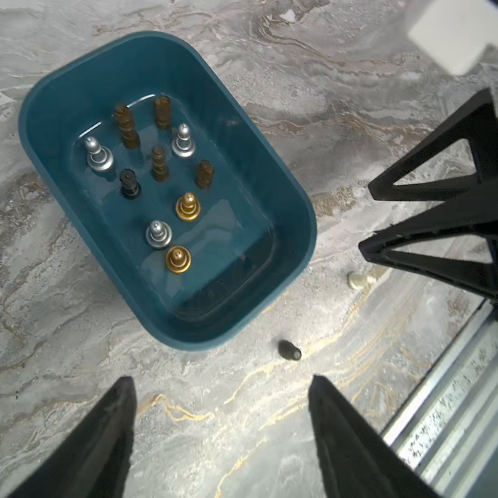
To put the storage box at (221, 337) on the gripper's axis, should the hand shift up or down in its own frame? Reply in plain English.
To aim directly at the storage box at (221, 337), the end effector must shift, in its own frame, down.
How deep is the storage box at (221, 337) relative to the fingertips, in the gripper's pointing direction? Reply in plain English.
Along the gripper's pointing direction, the storage box lies ahead of the fingertips by 8.6 centimetres.
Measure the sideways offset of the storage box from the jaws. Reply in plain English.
To be in line with the storage box, the fingertips should slide 0.3 centimetres left.
